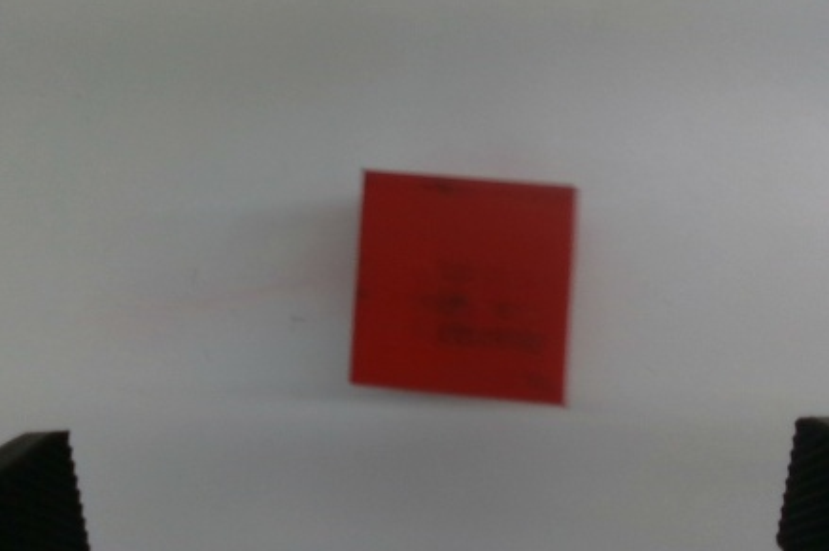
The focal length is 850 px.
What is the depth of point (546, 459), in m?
0.246
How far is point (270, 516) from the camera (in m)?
0.253
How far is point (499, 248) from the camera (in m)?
0.196
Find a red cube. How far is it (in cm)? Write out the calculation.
Pixel: (465, 287)
Edges: (457, 394), (471, 178)
Apparent size = √((471 − 457)² + (394 − 178)²) = 216 px
Physical size ≈ 5.0 cm
Distance from the camera = focal length × physical size ÷ apparent size = 850 × 5.0 ÷ 216 = 19.7 cm
